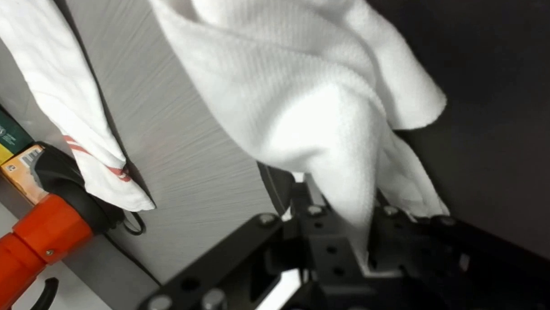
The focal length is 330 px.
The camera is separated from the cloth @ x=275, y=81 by 135 mm.
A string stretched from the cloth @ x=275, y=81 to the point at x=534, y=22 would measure 100 mm.
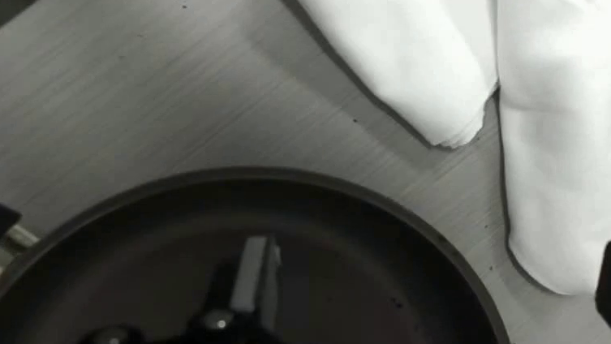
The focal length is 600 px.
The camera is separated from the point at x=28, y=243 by 317 mm.
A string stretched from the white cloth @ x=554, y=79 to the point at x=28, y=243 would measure 305 mm.
